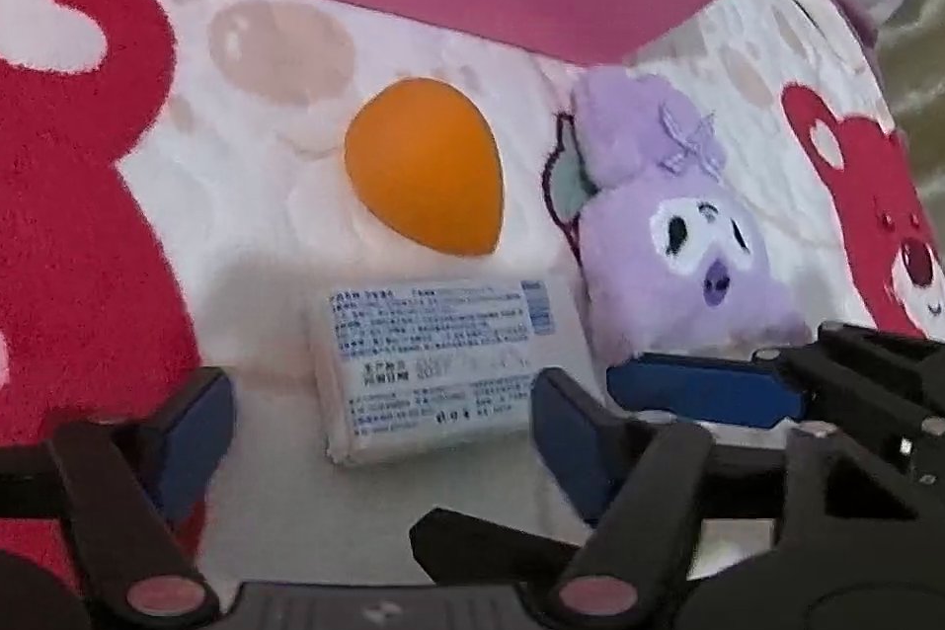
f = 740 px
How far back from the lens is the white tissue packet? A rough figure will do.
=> 171 millimeters.
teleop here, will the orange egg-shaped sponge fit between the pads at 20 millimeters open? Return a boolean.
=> False
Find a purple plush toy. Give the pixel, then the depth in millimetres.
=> <670, 233>, 219 millimeters
